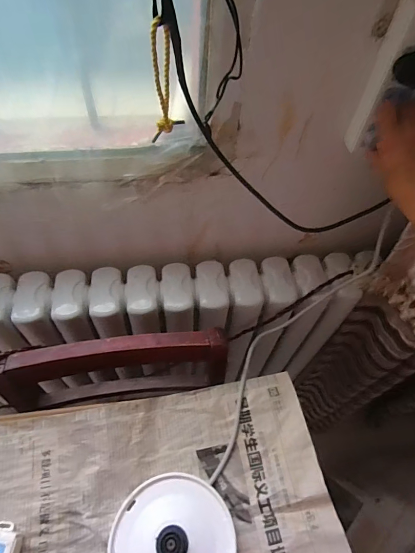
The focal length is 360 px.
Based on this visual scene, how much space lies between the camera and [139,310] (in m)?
0.583

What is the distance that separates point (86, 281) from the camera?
0.602 metres

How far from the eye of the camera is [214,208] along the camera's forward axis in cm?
57.1

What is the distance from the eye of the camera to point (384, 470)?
114.5 centimetres

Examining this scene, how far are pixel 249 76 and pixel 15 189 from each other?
1.109 feet

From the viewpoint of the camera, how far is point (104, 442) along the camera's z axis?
1.568ft

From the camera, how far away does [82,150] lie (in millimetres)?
456

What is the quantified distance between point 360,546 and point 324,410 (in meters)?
0.359

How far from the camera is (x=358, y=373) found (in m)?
0.791

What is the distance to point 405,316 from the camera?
0.565 m

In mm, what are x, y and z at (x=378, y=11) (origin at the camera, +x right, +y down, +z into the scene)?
(172, -268, 361)

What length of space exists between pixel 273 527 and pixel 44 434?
318mm

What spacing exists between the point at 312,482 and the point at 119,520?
241mm

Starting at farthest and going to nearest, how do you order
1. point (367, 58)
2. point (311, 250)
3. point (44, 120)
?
point (311, 250) > point (44, 120) > point (367, 58)

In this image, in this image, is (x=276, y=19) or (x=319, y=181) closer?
(x=276, y=19)

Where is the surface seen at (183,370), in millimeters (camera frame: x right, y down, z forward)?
(-56, 222, 842)

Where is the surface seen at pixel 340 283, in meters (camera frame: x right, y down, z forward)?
(0.231, 0.013, 0.619)

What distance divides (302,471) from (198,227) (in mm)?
393

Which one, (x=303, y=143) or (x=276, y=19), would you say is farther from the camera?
(x=303, y=143)

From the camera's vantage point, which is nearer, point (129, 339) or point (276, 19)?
point (276, 19)

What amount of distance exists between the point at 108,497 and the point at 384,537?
0.857 m

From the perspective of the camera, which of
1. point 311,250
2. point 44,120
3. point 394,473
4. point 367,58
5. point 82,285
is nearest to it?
point 367,58

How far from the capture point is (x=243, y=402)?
1.707 feet
